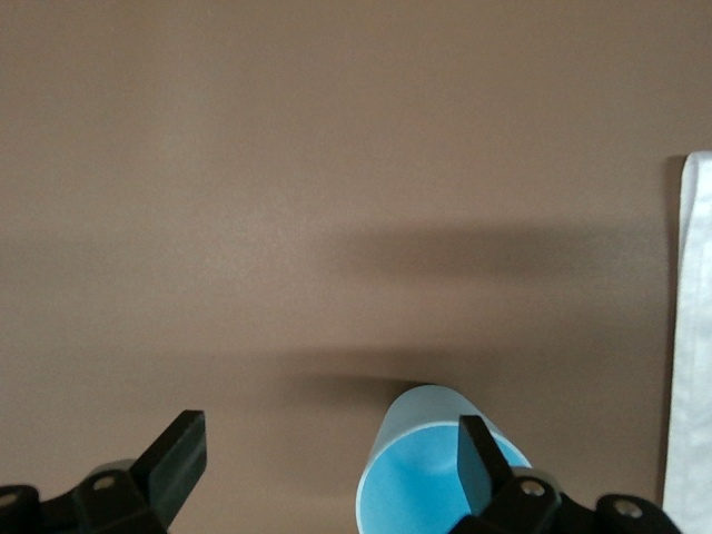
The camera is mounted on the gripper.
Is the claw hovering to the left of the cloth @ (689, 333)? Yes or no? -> yes
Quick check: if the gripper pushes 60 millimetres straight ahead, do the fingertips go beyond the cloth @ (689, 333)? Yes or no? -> no
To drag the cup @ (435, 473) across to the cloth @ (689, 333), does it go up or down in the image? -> up
